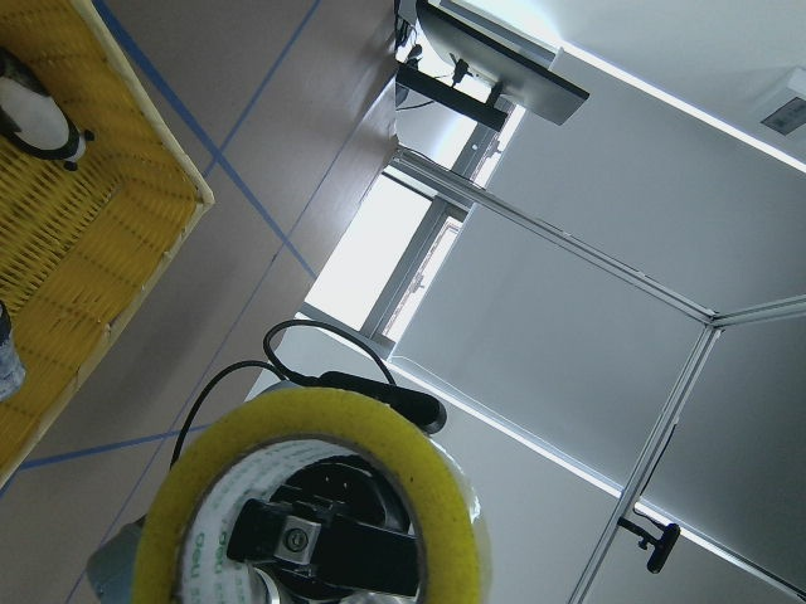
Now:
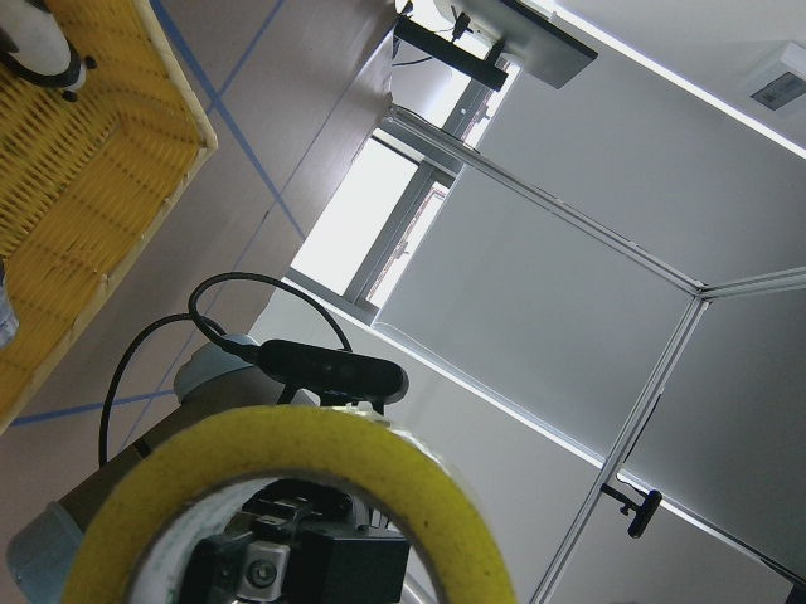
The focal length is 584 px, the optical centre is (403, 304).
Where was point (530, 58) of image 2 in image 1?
[528, 98]
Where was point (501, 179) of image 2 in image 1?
[508, 214]
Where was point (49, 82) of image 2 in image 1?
[50, 155]
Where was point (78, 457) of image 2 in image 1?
[92, 497]
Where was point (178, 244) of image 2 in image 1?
[185, 290]
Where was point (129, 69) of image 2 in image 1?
[126, 138]
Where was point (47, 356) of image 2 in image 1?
[53, 403]
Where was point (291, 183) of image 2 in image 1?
[298, 226]
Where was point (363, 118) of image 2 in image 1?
[370, 161]
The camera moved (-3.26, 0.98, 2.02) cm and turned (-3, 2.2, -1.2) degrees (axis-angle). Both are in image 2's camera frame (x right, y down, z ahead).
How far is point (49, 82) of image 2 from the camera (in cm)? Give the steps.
In image 1: (50, 155)
Lens distortion: small
With the camera's turn undone = (50, 155) rotated by (3, -2.2, 1.2) degrees = (16, 110)
Shift in x = 16 - 49 = -33 px
Pixels from centre = 16 - 403 = -387 px
Depth = (focal length * move right - pixels from centre * move ahead) / shift = (584 * (-3.26) - (-387) * 2.02) / (-33) = (-1903.84 - (-781.74)) / (-33) = -1122.1 / (-33) = 34.0 cm
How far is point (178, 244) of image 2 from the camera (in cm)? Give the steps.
In image 1: (185, 290)
Lens distortion: small
With the camera's turn undone = (185, 290) rotated by (3, -2.2, 1.2) degrees = (159, 254)
Shift in x = 159 - 178 = -19 px
Pixels from centre = 159 - 403 = -244 px
Depth = (focal length * move right - pixels from centre * move ahead) / shift = (584 * (-3.26) - (-244) * 2.02) / (-19) = (-1903.84 - (-492.88)) / (-19) = -1410.96 / (-19) = 74.3 cm
